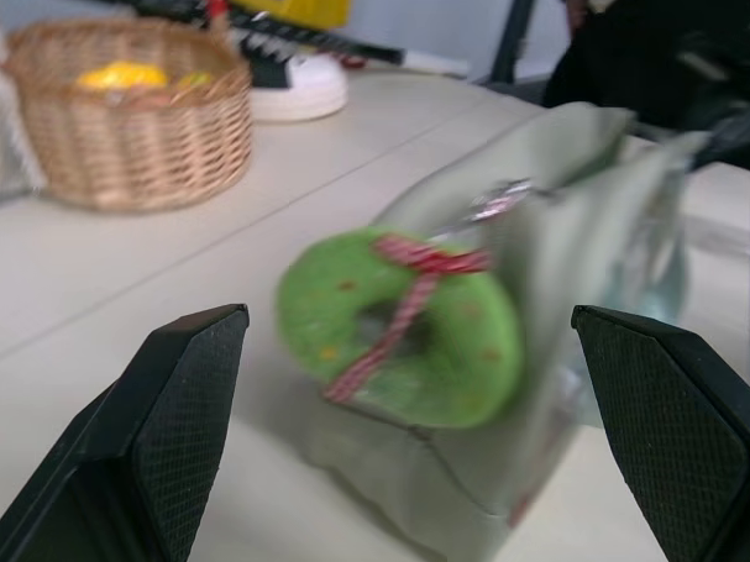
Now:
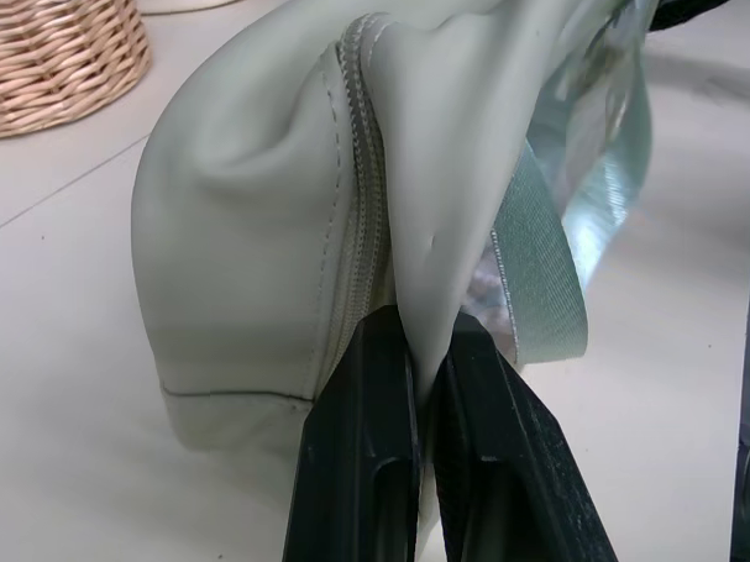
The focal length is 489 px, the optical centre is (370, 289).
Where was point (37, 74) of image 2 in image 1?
[175, 167]
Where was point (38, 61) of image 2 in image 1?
[179, 157]
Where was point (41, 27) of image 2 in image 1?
[189, 134]
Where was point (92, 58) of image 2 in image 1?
[215, 159]
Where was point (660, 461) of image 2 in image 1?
hidden
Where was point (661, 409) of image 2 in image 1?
hidden
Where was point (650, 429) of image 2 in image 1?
hidden
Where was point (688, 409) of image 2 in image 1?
hidden
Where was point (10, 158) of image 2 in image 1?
[138, 229]
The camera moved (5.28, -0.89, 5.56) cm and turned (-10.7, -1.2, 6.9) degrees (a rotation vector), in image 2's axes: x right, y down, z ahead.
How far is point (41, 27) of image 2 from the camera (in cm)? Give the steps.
Same point in image 1: (189, 134)
Lens distortion: too large to triangulate
Depth ≈ 29.6 cm
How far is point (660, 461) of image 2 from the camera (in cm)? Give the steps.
Same point in image 1: hidden, so can't triangulate
Depth ≈ 19.3 cm
